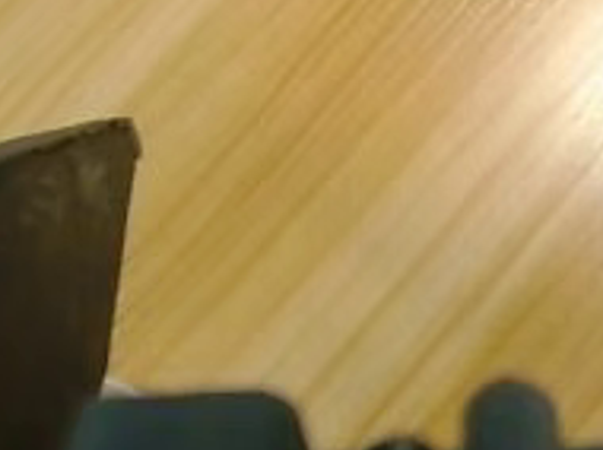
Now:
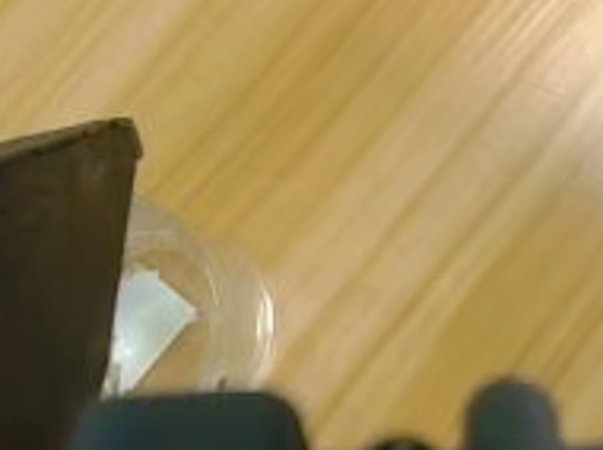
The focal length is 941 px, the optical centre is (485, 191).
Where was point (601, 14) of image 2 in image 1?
[557, 146]
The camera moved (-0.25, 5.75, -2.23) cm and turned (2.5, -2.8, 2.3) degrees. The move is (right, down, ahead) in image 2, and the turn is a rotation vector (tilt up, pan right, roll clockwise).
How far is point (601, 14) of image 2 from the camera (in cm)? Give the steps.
Match in image 1: (557, 146)
Lens distortion: small
Without the rotation = (557, 146) rotated by (-2.5, 2.8, -2.3) degrees = (602, 183)
Disparity in y = 183 - 14 = 169 px
Pixels from centre = 183 - 191 = -8 px
Depth = (focal length * move down - pixels from centre * move ahead) / disparity = (941 * 5.75 - (-8) * (-2.23)) / 169 = (5410.75 - 17.84) / 169 = 5392.91 / 169 = 31.9 cm
